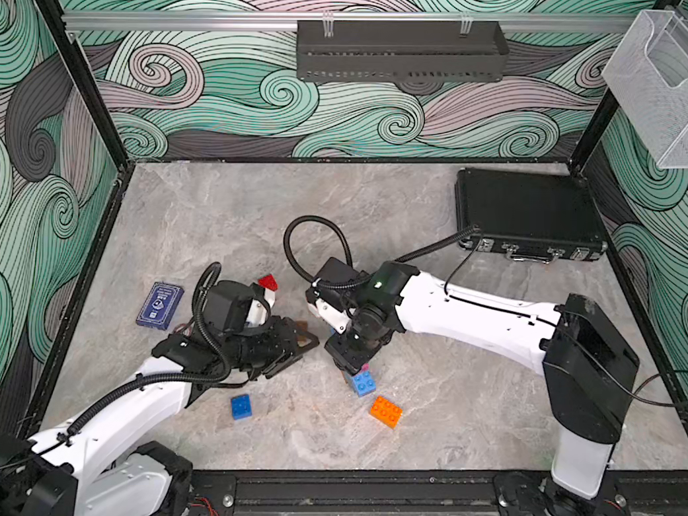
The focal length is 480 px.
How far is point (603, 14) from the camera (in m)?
0.972
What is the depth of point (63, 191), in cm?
102.3
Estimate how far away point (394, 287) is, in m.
0.602
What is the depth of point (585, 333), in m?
0.521
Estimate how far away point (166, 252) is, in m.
1.057
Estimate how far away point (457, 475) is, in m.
0.789
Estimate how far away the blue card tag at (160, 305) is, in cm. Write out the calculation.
Real size ≈ 9.4 cm
Endpoints: (151, 328), (168, 282)
Size in the image = √((168 - 151)² + (328 - 282)²) = 49 px
Distance = focal length · real size / size in the image = 480 · 9.4 / 49 = 92.1 cm
